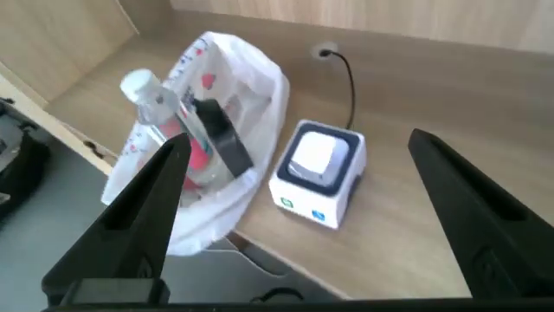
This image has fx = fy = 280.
> What's the distance to the surface at [241, 228] from the camera position, in centimeters? Roughly is fine.
~38 cm
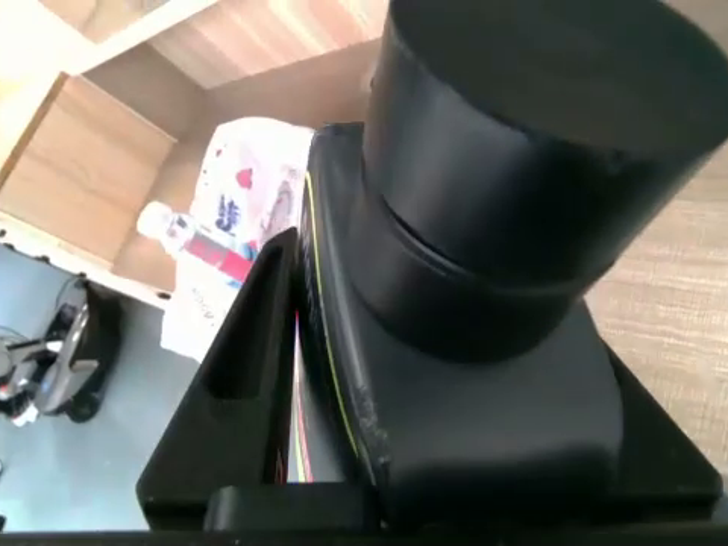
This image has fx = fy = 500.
> What's the distance to the surface at [108, 143] from the camera position, in centimeters? Roughly is fine.
~100 cm
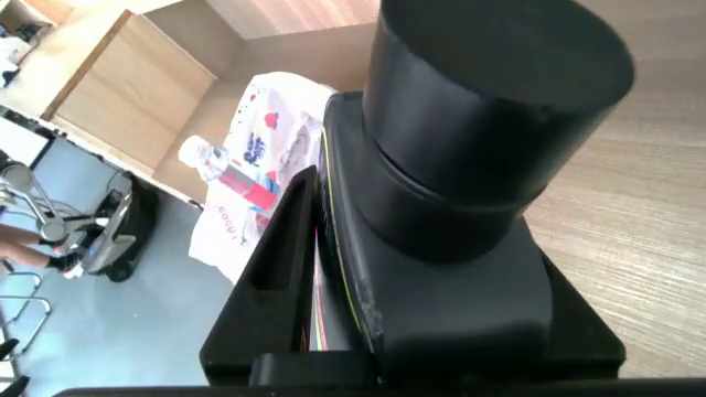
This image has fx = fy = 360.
> What's the distance to the surface at [127, 287] from the camera position, in centimeters? Roughly is fine.
~211 cm
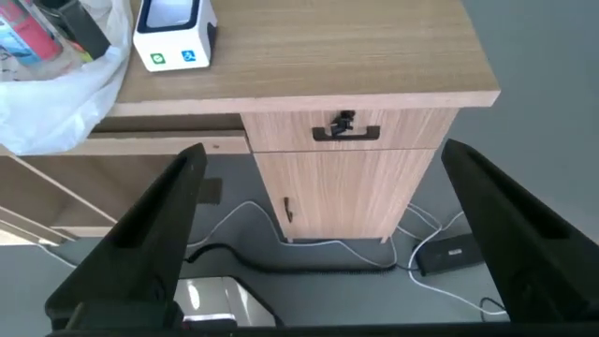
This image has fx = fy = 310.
> What's the distance to the surface at [486, 140] from the camera position, in centimeters? Roughly is fine.
~122 cm
